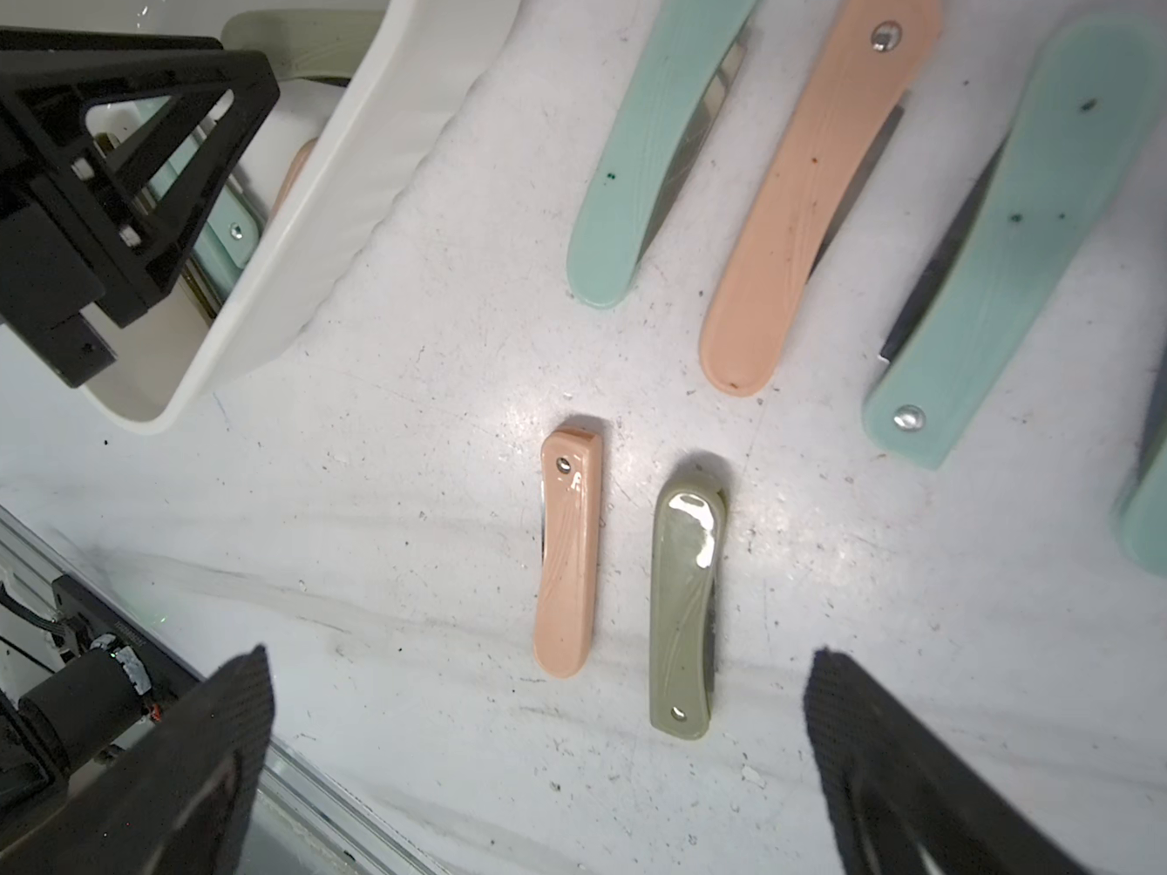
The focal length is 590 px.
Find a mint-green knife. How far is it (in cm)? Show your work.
Pixel: (690, 58)
Edge pixels: (624, 98), (706, 132)
Apparent span = sqrt((706 - 624)^2 + (132 - 98)^2) = 89 px
Physical span ≈ 2.4 cm
Depth = focal length * physical span / apparent span = 590 * 2.4 / 89 = 15.9 cm
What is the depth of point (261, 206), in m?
0.25
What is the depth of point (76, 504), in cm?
43.7
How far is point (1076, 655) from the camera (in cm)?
15.3
